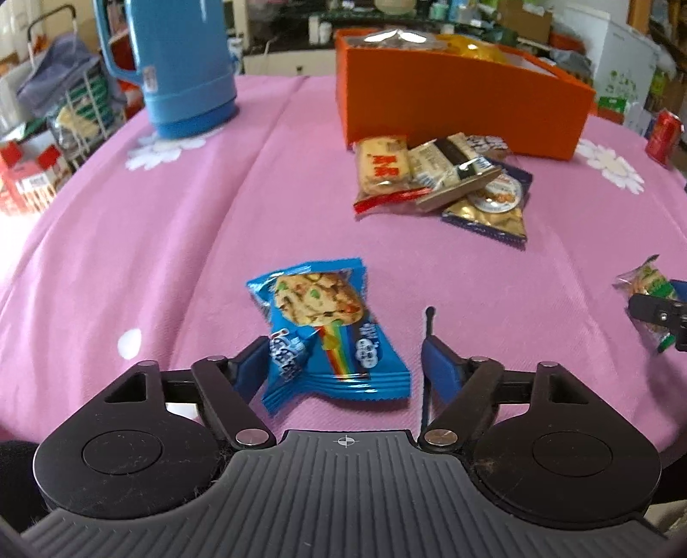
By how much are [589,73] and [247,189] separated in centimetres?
200.8

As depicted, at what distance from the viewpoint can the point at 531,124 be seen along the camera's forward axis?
277 mm

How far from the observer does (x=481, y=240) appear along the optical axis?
21.9 cm

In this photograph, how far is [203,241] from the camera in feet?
0.712

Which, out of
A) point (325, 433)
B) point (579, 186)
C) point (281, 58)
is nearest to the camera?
point (325, 433)

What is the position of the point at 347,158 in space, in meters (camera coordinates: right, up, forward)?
(-0.003, 0.106, 0.290)

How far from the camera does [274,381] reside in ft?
0.415

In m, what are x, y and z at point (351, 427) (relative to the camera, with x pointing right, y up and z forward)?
(0.000, -0.073, 0.137)

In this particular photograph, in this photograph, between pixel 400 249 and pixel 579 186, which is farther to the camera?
pixel 579 186

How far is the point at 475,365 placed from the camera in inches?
4.01

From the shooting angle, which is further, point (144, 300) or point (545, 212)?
point (545, 212)

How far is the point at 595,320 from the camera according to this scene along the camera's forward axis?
17.0 cm

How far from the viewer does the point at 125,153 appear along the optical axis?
33.2 centimetres

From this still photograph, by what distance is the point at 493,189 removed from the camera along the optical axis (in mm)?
228

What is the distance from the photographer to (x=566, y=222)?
0.777 ft

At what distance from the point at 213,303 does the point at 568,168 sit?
391 millimetres

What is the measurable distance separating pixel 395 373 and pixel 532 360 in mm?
91

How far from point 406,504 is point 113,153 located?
49.4 cm

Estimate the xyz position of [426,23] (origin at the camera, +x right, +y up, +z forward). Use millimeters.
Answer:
(385, 1249, 1228)

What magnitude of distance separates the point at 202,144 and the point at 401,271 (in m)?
0.284

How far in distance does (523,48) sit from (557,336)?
181.4cm

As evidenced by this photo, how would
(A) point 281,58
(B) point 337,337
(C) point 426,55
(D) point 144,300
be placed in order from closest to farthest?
(B) point 337,337
(D) point 144,300
(C) point 426,55
(A) point 281,58

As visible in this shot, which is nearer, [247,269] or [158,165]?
[247,269]
